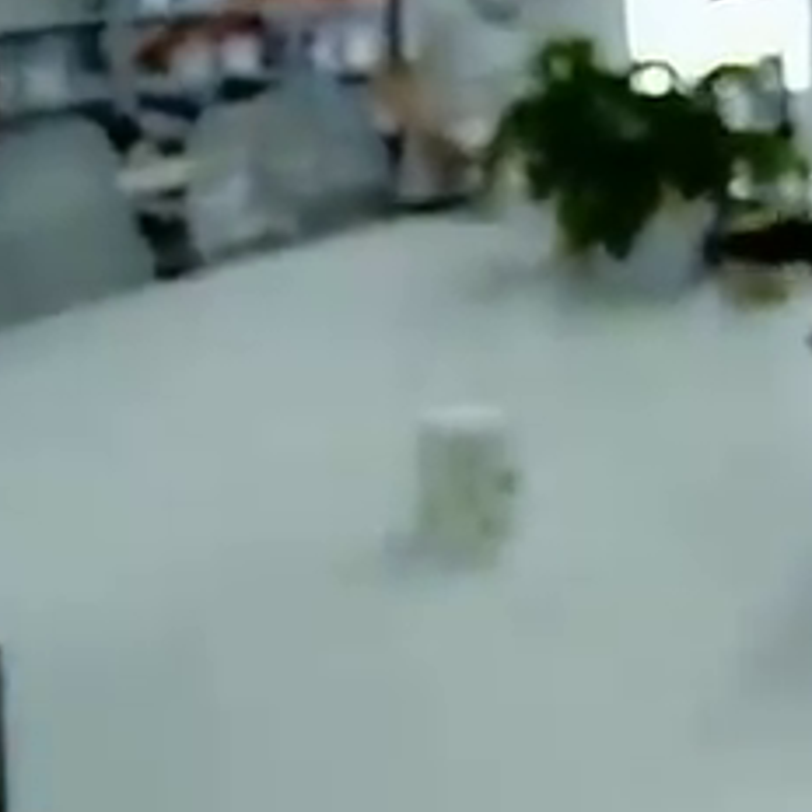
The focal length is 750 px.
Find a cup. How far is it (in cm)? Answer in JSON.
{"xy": [467, 467], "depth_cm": 39.3}
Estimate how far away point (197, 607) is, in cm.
38.5
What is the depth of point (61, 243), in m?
1.051
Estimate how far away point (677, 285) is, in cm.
85.8
